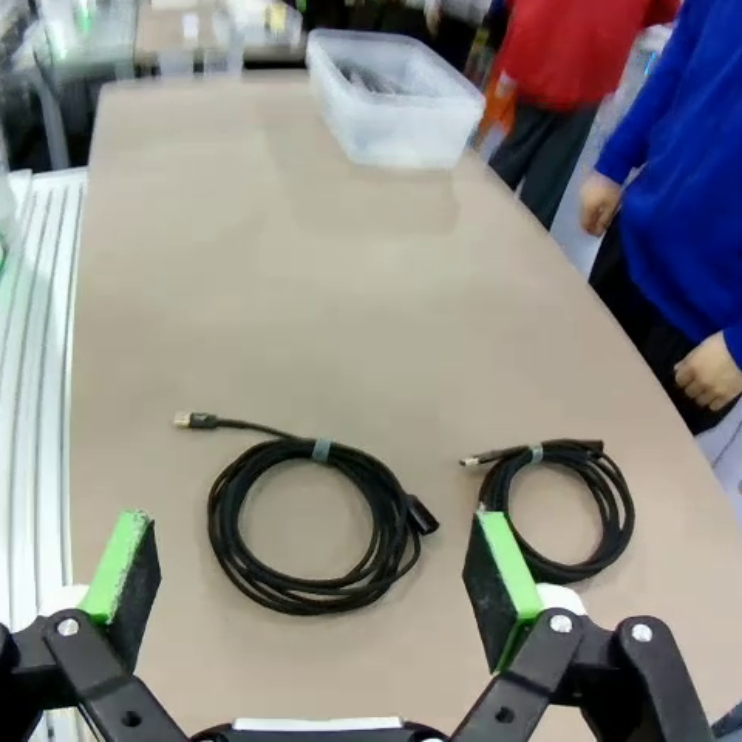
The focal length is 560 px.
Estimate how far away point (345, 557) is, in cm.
39.4
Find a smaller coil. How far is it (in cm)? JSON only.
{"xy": [563, 490], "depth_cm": 43.9}
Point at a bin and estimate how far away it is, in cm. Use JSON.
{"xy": [391, 108], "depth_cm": 66.8}
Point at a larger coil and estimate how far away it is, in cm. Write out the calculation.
Position in the image: (313, 523)
Opposite edges: (207, 504), (419, 552)
Apparent size = √((419 - 207)² + (552 - 504)²) = 217 px
Real size ≈ 16.1 cm
Distance from the camera = focal length · real size / apparent size = 560 · 16.1 / 217 = 41.5 cm
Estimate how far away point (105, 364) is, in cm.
49.6
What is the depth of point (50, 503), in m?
0.558
